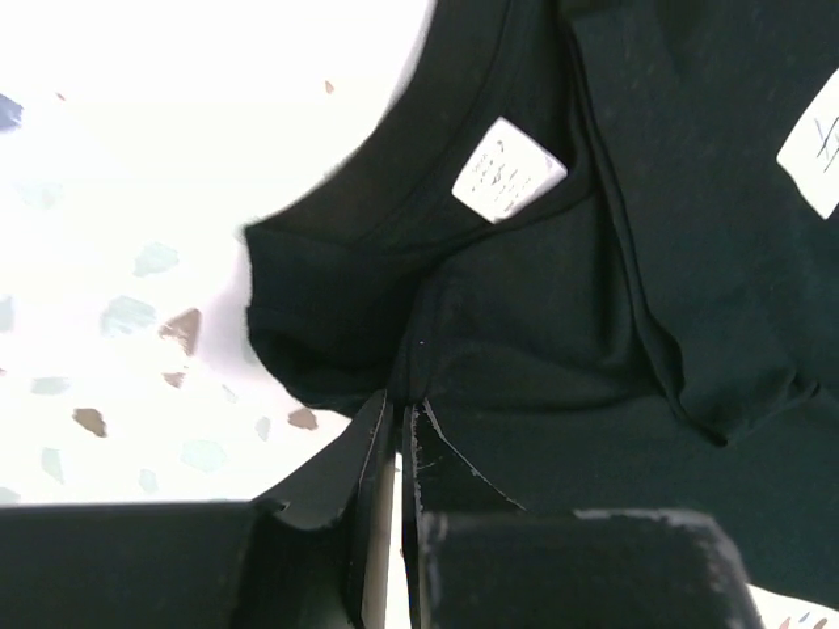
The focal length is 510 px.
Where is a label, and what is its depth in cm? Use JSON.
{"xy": [507, 171], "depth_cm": 17.6}
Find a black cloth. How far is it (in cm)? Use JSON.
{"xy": [619, 346], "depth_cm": 20.7}
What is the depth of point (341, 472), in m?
0.09
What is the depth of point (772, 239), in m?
0.22
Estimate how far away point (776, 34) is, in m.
0.20
